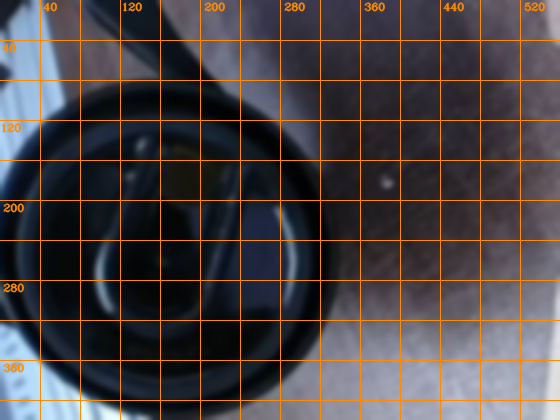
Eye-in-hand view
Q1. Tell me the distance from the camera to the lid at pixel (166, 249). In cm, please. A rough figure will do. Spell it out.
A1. sixteen centimetres

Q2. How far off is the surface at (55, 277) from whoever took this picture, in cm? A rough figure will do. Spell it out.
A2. sixteen centimetres

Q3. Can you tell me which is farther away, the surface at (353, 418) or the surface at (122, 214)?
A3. the surface at (353, 418)

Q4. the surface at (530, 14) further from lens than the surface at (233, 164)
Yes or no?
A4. yes

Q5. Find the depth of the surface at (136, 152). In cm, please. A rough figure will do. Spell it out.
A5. sixteen centimetres

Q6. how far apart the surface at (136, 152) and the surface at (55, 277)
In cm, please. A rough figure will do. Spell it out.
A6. four centimetres

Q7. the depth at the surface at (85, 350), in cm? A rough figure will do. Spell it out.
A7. sixteen centimetres

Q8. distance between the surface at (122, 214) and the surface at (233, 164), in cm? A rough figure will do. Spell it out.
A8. three centimetres

